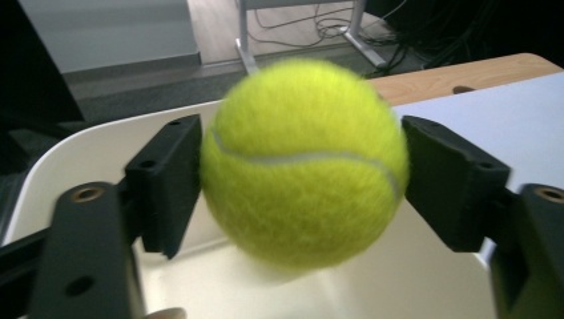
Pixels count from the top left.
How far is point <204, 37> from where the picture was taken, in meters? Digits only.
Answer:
1.996
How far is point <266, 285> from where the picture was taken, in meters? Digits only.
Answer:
0.251
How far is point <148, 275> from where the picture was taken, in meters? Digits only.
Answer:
0.250
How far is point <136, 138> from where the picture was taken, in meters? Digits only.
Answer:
0.182
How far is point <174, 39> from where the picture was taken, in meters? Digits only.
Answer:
1.628
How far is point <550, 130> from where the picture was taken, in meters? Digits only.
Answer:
0.411
